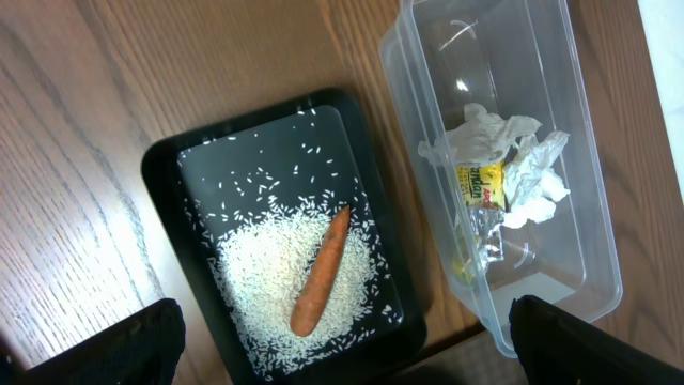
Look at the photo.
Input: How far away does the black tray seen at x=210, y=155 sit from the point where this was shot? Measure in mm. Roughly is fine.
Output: Around 319 mm.
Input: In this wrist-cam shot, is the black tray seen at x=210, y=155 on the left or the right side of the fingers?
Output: Left.
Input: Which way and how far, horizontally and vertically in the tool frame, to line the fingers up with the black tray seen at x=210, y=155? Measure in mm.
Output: Left 124 mm, down 37 mm.
